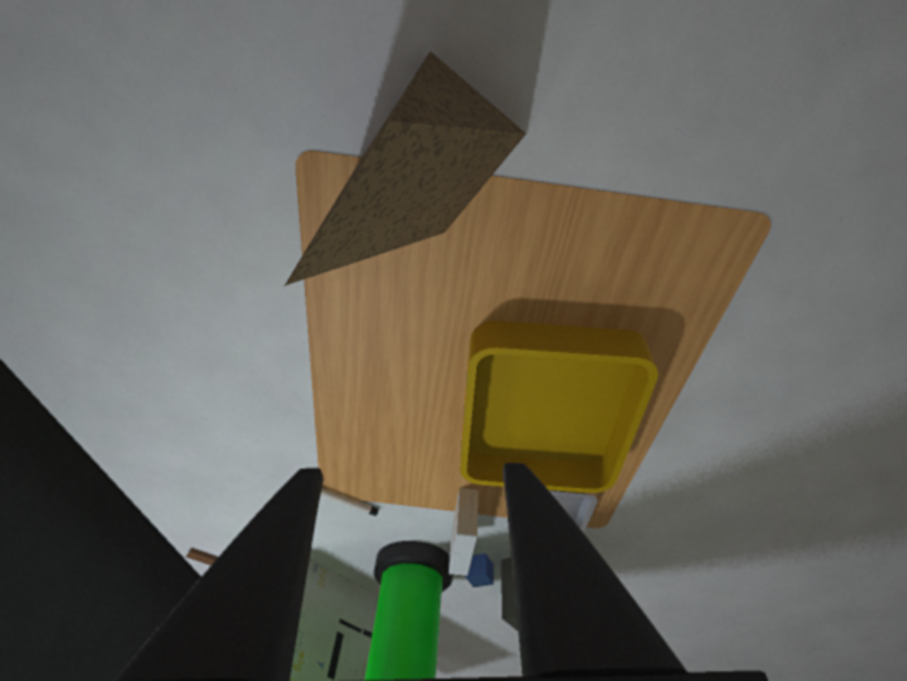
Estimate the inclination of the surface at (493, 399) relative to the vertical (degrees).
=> 90
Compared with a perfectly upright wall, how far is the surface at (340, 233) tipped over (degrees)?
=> 27
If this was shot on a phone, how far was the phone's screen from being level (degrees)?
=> 38
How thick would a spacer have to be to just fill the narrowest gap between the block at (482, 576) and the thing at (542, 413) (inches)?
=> 6.6
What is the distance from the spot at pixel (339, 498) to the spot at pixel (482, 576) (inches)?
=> 7.1
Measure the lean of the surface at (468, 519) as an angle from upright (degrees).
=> 0
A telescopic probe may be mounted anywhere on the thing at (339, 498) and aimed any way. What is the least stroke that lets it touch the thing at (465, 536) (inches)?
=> 3.0
